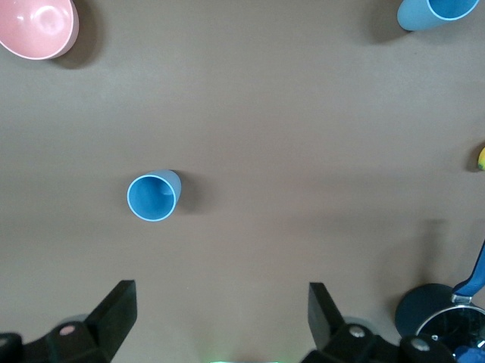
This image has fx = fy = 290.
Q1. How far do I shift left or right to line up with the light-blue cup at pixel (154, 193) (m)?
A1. left by 0.156 m

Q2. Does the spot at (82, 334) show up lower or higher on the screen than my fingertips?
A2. lower

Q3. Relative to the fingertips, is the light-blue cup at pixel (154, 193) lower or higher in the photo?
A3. higher

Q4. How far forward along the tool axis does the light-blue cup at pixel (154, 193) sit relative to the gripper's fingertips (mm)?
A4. 392 mm

